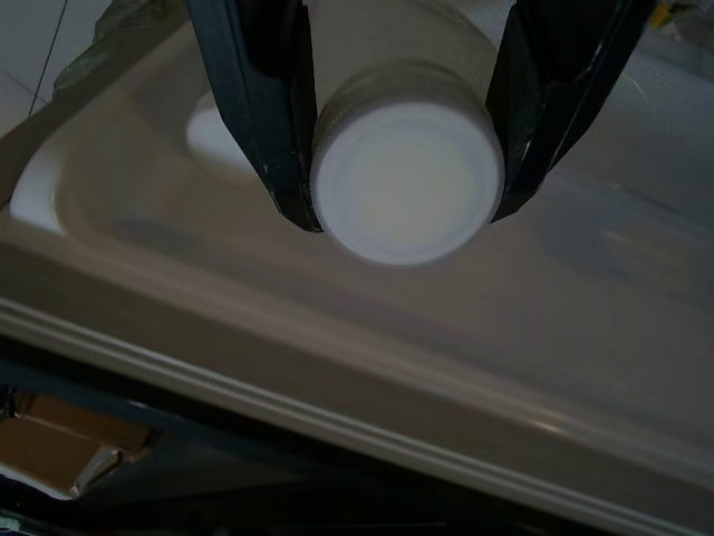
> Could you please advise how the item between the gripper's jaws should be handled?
Keep a firm but gentle grip on its sides so that it neither slips nor gets crushed.
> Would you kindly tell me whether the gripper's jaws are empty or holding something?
The jaws are holding something between them.
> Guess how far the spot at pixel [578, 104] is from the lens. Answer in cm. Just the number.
7.0
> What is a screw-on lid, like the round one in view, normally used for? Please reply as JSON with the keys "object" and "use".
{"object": "lid", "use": "closing a container to keep its contents inside"}
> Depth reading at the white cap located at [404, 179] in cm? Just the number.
7.9
